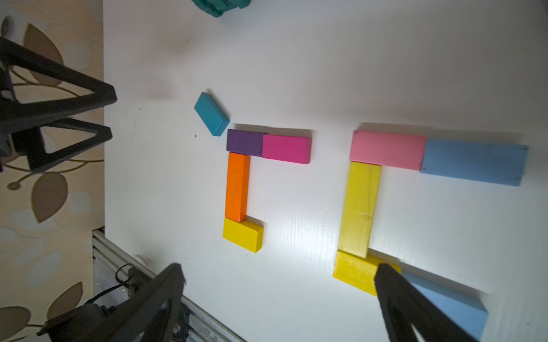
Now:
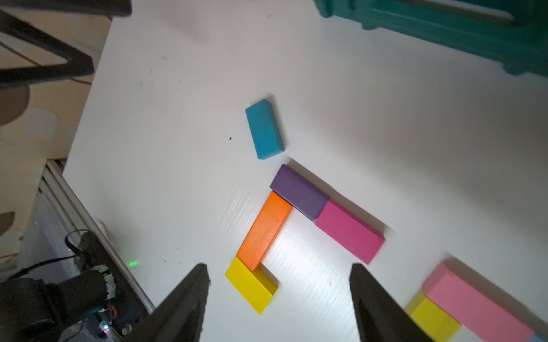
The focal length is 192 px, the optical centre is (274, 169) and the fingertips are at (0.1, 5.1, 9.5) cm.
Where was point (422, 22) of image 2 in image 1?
out of view
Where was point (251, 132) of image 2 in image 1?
[203, 121]
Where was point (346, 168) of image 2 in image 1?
[270, 107]
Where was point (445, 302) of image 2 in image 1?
[364, 157]
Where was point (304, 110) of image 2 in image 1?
[231, 85]
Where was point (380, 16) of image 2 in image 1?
out of view
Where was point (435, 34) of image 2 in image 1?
out of view
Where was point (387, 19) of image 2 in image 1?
out of view
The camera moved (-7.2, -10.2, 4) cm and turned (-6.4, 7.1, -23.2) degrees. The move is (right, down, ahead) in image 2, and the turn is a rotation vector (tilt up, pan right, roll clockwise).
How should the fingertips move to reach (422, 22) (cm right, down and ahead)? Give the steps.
Match in image 1: out of view, so can't triangulate
Depth by eye ≈ 13.7 cm
Right of the camera ≈ 10.6 cm
Down from the camera ≈ -9.8 cm
Offset = (right, down, depth) − fingertips = (10.6, -9.8, 13.7) − (0.1, 5.1, 9.5) = (10.5, -14.9, 4.2) cm
If I closed now, would that point be between the fingertips? no
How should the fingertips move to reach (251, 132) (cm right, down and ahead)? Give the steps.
Match in image 1: (203, 121)
Lens distortion: small
With the camera's turn undone = (203, 121) rotated by (6.4, -7.1, 23.2) degrees = (204, 63)
Shift in y = 63 − 132 = -69 px
Pixels from centre = 63 − 169 = -106 px
Depth = (focal length × move down − pixels from centre × move ahead) ÷ shift = (192 × (-10.2) − (-106) × 4) ÷ (-69) = (-1958.4 − (-424)) ÷ (-69) = -1534.4 ÷ (-69) = 22.2 cm
Right of the camera ≈ -2.6 cm
Down from the camera ≈ -4.0 cm
Offset = (right, down, depth) − fingertips = (-2.6, -4.0, 22.2) − (0.1, 5.1, 9.5) = (-2.7, -9.1, 12.7) cm
If I closed now, would that point be between the fingertips? no
